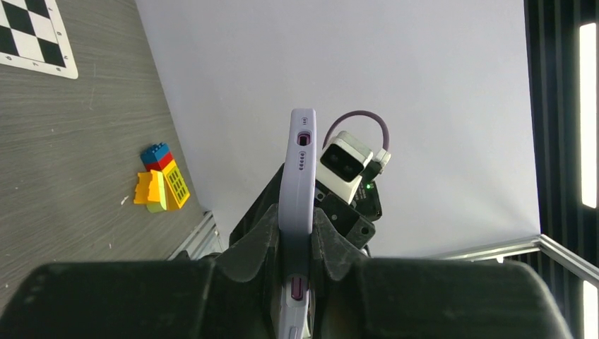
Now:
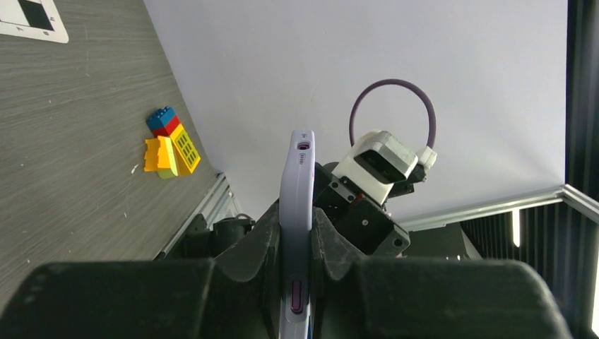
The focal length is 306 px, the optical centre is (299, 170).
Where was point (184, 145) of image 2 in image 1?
[174, 181]
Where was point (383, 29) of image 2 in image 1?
[369, 83]
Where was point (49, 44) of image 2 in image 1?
[60, 78]
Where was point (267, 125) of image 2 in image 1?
[257, 166]
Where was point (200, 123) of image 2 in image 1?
[192, 161]
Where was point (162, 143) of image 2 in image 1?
[154, 177]
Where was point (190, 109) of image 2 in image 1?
[183, 146]
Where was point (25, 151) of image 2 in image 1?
[21, 175]
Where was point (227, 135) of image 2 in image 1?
[217, 174]
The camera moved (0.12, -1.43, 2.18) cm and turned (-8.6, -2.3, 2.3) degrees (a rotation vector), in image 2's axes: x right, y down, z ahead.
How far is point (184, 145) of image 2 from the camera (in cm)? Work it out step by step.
In image 1: (174, 181)
Lens distortion: small
Without the rotation = (174, 181) rotated by (8.6, 2.3, -2.3) degrees = (187, 140)
Disparity in y = 140 − 145 = -5 px, too small to triangulate
Depth ≈ 66.2 cm
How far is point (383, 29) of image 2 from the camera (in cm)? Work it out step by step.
In image 1: (369, 83)
Lens distortion: small
Without the rotation = (369, 83) rotated by (8.6, 2.3, -2.3) degrees = (382, 26)
Disparity in y = 26 − 29 = -3 px, too small to triangulate
Depth ≈ 72.1 cm
